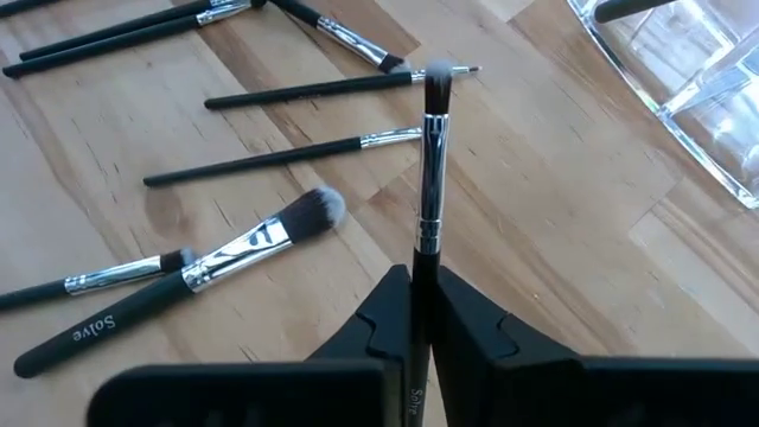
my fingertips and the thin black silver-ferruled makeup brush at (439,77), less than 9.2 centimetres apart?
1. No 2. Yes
2
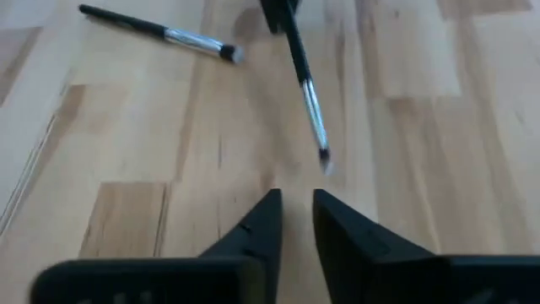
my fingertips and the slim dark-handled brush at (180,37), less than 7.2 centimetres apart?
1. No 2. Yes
1
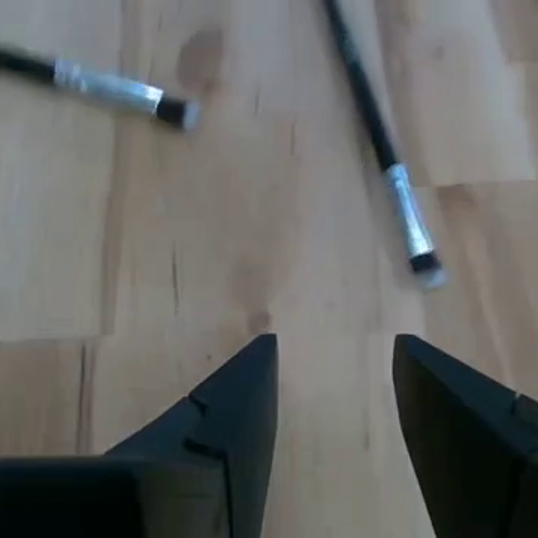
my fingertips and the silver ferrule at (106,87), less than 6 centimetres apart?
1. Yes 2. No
2
